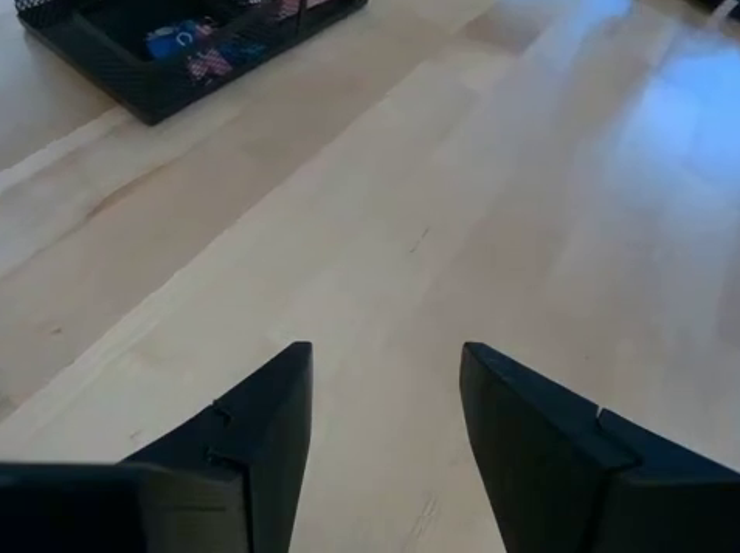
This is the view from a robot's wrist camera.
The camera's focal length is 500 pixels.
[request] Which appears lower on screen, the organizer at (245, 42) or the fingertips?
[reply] the fingertips
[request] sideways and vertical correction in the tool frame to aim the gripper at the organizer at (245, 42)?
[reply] left 57 millimeters, up 86 millimeters
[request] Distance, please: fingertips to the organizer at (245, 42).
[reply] 241 millimeters
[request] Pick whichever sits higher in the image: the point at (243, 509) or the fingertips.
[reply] the fingertips
